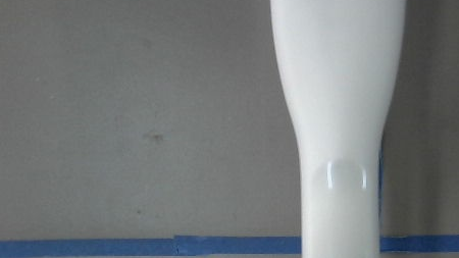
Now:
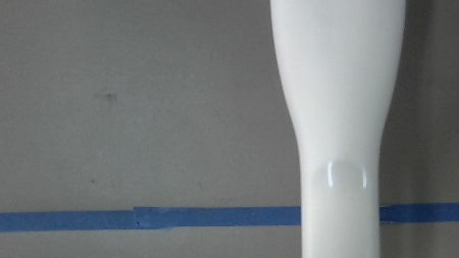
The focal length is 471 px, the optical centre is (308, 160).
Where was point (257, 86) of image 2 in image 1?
[288, 128]
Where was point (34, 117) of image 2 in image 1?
[89, 155]
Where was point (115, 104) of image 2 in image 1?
[161, 144]
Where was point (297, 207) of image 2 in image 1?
hidden
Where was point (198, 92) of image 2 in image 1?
[235, 133]
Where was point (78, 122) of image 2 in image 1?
[127, 160]
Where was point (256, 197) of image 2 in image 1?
[285, 227]
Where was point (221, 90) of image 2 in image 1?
[256, 132]
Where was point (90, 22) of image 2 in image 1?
[142, 73]
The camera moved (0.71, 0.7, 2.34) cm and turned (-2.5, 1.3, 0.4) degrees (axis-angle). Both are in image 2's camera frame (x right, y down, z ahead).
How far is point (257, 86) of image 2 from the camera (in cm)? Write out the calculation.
Same point in image 1: (288, 128)
Lens distortion: small
Corrected for the turn = (288, 128) rotated by (2.5, -1.3, -0.4) degrees = (277, 107)
Shift in y = 107 - 86 = 21 px
Pixels from centre = 107 - 160 = -53 px
Depth = (focal length * move down - pixels from centre * move ahead) / shift = (471 * 0.7 - (-53) * 2.34) / 21 = (329.7 - (-124.02)) / 21 = 453.72 / 21 = 21.6 cm
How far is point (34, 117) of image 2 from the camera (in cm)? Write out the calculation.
Same point in image 1: (89, 155)
Lens distortion: small
Corrected for the turn = (89, 155) rotated by (2.5, -1.3, -0.4) degrees = (75, 136)
Shift in x = 75 - 34 = 41 px
Pixels from centre = 75 - 308 = -233 px
Depth = (focal length * move right - pixels from centre * move ahead) / shift = (471 * 0.71 - (-233) * 2.34) / 41 = (334.41 - (-545.22)) / 41 = 879.63 / 41 = 21.5 cm
